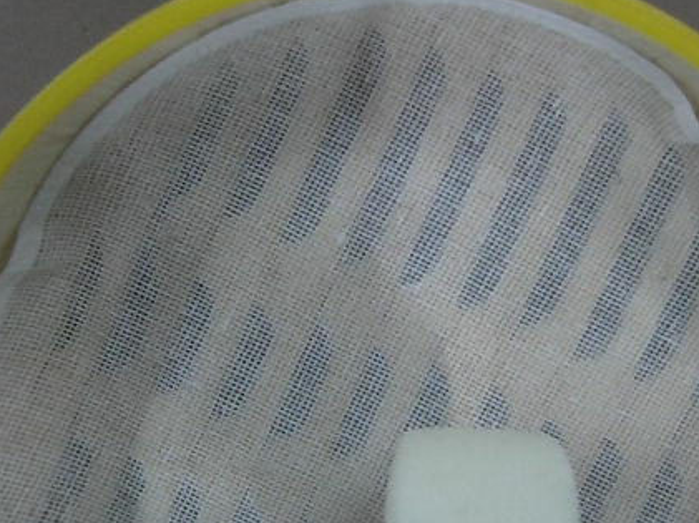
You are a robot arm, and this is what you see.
Operator: What's the depth to the spot at pixel (676, 515), in centimetres? Reply in plain English.
Robot: Estimated at 19.0 centimeters.
Operator: If you stretched a string from the spot at pixel (676, 515) straight to the spot at pixel (623, 228), how long would it be, in centimetres? Reply in plain English.
Robot: It comes to 7.4 centimeters.
Operator: How far off is the spot at pixel (12, 9) from whoever took this picture, in centimetres? Reply in plain English.
Robot: It's 21.9 centimeters away.
Operator: Can you tell how far the spot at pixel (636, 216) is from the camera, in centimetres? Reply in plain English.
Robot: Roughly 18.0 centimeters.
Operator: Tell me the distance between the camera and the spot at pixel (623, 228). (Unit: centimetres) Reply in plain English.
Robot: About 18.1 centimeters from the camera.
Operator: Please report the distance between the lens and the spot at pixel (251, 63). (Unit: centimetres) Reply in plain English.
Robot: Approximately 17.6 centimeters.
Operator: Work out how far the spot at pixel (645, 399) is from the camera's viewpoint. (Unit: centimetres) Reply in plain English.
Robot: I'd say 18.7 centimeters.
Operator: What distance separates the spot at pixel (165, 190) from the camera, in centimetres? Reply in plain English.
Robot: I'd say 18.9 centimeters.
